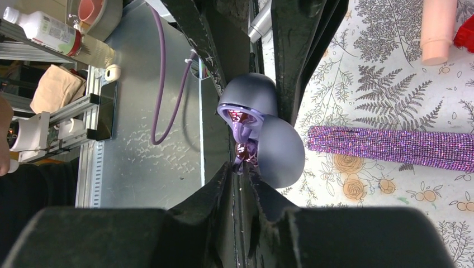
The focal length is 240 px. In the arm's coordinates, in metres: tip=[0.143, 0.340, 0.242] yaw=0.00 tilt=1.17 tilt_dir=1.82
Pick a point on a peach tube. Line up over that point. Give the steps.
Peach tube: at (438, 20)
Spot straight below the gripper: (322, 181)
Offset right in the picture ≈ 0.156 m
Offset up in the picture ≈ 0.181 m
Picture right, in the arm's axes = (cos(yaw), sin(yaw)) = (cos(0.00), sin(0.00)) = (1.000, 0.000)
Picture up, in the arm's axes = (-sin(yaw), cos(yaw)) = (0.000, 1.000)
Move = offset right × picture right + offset up × picture up = 0.156 × (1.000, 0.000) + 0.181 × (0.000, 1.000) = (0.156, 0.181) m
New position = tip + move = (0.143, 0.340) + (0.156, 0.181) = (0.299, 0.521) m
Distance to move = √(0.156² + 0.181²) = 0.239 m
Lined up to begin with (within 0.02 m)? 0.239 ≥ 0.02, so no
